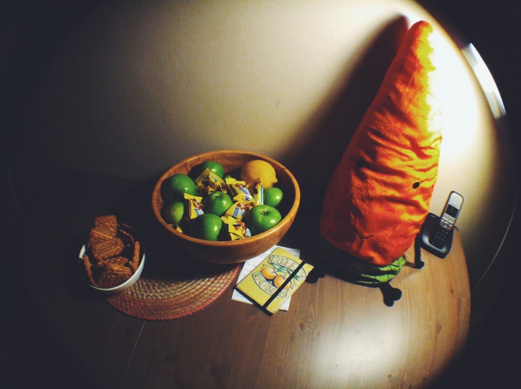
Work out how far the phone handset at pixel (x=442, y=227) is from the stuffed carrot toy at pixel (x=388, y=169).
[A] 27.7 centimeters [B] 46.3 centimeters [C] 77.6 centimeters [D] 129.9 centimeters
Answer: [A]
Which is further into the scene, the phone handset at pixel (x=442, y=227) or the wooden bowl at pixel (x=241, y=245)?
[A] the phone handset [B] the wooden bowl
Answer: [A]
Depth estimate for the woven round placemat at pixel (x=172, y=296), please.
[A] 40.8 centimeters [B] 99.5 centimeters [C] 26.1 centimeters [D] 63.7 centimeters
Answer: [D]
